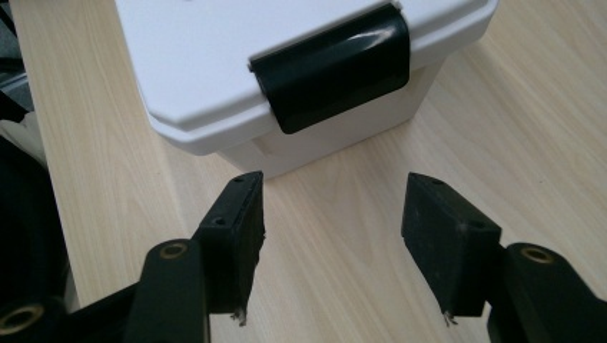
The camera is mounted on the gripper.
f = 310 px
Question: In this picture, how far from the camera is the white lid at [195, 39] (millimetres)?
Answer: The camera is 142 millimetres from the white lid at [195, 39].

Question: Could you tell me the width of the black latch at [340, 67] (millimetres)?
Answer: Approximately 35 millimetres.

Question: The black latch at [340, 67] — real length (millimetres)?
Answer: About 65 millimetres.

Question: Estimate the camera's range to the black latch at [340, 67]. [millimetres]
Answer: Maybe 134 millimetres.

